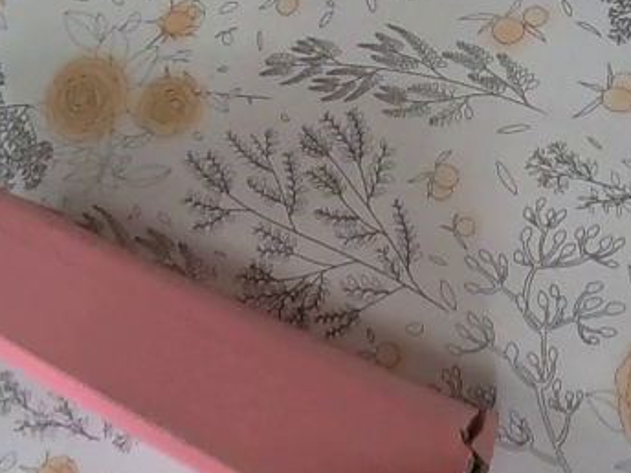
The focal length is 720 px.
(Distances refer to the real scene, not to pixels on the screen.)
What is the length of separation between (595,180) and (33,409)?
239 mm

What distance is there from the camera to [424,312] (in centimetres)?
26.3

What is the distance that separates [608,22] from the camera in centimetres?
26.4

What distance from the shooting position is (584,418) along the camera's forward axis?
0.244 metres

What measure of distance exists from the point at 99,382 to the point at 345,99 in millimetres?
174

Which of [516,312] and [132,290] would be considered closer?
[132,290]

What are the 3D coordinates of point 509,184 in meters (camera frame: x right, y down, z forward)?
(0.070, -0.019, 0.263)

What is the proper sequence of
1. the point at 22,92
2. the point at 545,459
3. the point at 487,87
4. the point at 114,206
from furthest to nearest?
the point at 22,92 > the point at 114,206 > the point at 487,87 > the point at 545,459

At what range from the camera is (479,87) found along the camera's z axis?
0.272 meters

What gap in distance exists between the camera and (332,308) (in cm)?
27.1

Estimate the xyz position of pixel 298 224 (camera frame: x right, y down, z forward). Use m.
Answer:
(-0.007, -0.005, 0.280)

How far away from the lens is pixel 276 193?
28.5cm

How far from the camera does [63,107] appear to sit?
1.040 ft

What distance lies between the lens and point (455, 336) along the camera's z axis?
25.9 cm

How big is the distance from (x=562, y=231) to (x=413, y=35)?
0.310ft

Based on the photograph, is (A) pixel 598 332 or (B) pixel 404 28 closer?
(A) pixel 598 332

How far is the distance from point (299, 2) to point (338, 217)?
0.303 ft

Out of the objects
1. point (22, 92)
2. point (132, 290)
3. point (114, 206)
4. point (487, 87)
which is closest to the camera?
point (132, 290)

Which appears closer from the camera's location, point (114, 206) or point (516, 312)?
point (516, 312)

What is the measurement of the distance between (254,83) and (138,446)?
0.154 meters

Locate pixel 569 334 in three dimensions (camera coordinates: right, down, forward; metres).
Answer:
(0.088, 0.034, 0.249)

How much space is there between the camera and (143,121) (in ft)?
1.002

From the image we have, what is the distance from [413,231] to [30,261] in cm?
14.9
